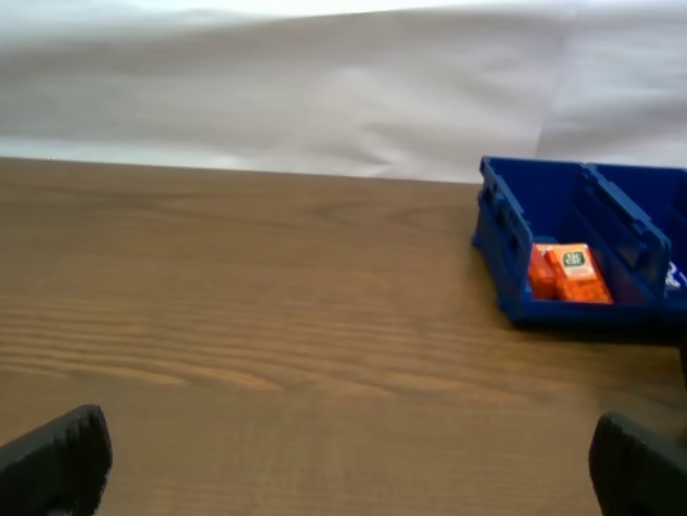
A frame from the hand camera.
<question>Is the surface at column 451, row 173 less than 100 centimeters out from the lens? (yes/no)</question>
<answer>Yes.</answer>
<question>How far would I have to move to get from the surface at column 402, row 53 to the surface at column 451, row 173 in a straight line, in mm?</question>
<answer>Around 155 millimeters.</answer>
